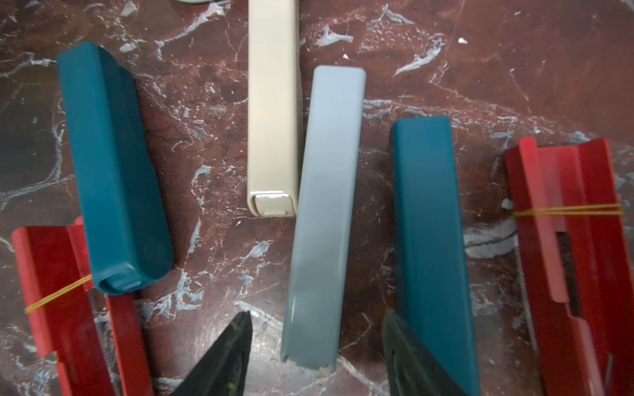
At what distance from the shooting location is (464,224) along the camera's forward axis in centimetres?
13.5

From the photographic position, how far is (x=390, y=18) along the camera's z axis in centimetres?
15.5

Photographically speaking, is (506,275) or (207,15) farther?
(207,15)

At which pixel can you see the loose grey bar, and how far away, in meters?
[323,221], 0.111 meters

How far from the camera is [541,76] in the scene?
0.140 metres

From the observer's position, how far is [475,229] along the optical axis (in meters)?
0.134

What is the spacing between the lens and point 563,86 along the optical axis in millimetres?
138

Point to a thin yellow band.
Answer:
(567, 210)

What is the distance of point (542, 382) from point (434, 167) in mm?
121

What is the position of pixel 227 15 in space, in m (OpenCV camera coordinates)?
(-0.067, -0.127, 0.169)

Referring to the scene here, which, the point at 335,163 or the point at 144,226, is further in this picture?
the point at 144,226

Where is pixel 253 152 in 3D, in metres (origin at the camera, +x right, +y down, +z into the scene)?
(-0.034, -0.022, 0.121)

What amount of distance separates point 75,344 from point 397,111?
235 millimetres

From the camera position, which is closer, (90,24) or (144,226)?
(144,226)

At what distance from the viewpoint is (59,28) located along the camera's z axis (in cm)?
18.4

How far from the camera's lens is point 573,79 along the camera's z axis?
0.138m

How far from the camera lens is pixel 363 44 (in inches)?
6.09

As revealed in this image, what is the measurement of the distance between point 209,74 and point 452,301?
19.7 centimetres

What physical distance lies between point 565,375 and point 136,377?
0.717 feet
